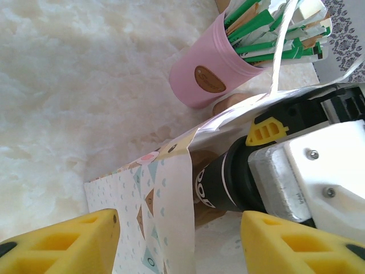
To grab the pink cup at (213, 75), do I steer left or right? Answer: Right
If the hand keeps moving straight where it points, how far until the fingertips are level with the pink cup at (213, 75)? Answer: 273mm
